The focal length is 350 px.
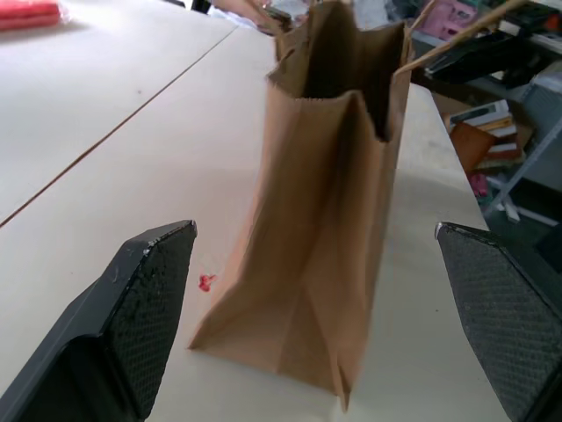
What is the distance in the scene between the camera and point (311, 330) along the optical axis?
7.81 inches

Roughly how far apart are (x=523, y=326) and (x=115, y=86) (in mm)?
405

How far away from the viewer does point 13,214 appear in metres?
0.220

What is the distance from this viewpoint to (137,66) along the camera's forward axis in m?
0.414

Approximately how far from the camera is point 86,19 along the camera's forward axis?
1.576 ft

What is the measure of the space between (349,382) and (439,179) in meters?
0.310

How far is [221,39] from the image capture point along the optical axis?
0.577 m

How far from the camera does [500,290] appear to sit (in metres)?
0.071

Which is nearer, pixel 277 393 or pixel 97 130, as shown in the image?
pixel 277 393

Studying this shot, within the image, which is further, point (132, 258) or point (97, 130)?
point (97, 130)

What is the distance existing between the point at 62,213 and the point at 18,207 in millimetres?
27

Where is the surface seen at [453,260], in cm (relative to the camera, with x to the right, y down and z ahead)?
(4.6, 1.3, 9.1)

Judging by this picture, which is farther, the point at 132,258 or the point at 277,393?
the point at 277,393

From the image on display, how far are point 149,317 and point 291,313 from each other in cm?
14.0

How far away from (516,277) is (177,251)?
75 mm

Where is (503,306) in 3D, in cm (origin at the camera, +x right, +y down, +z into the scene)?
(4.6, 2.0, 7.0)

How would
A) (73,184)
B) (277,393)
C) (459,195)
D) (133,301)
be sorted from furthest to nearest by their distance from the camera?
(459,195) > (73,184) > (277,393) > (133,301)

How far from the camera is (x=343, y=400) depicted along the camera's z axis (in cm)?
18.3

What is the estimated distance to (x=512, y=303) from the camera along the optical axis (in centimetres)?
6.8

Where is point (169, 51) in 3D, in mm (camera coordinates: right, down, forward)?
(-154, -223, 476)

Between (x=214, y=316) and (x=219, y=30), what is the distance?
1.889 ft

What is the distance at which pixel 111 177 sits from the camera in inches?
10.50

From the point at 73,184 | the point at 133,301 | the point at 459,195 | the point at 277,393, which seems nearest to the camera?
the point at 133,301
